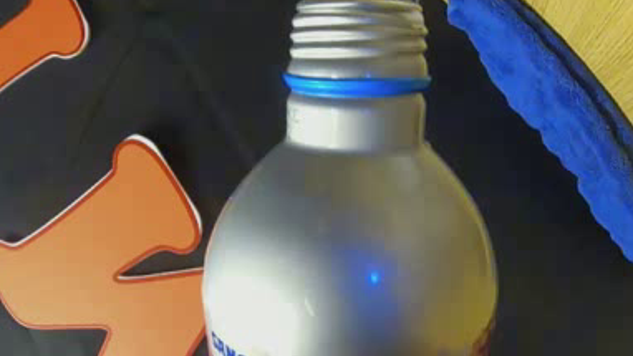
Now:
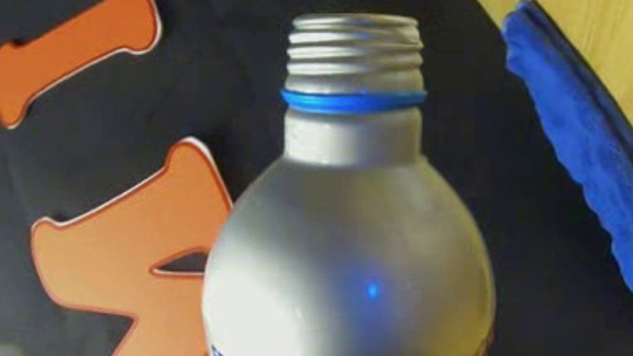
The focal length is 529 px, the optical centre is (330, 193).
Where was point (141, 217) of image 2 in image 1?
[96, 225]
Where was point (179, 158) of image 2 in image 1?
[126, 158]
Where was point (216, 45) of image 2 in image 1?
[146, 38]
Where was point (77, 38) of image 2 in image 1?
[3, 52]
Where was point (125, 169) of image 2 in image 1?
[71, 178]
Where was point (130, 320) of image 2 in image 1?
[102, 332]
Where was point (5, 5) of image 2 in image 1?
out of view
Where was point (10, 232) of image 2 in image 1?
out of view
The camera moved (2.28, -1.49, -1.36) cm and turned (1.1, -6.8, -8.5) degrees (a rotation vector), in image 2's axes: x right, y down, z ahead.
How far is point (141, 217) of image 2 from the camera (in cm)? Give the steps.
In image 1: (96, 225)
Lens distortion: too large to triangulate
Depth by eye: about 55.9 cm
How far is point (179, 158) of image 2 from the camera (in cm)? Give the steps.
In image 1: (126, 158)
Lens distortion: too large to triangulate
Depth by eye: about 55.9 cm
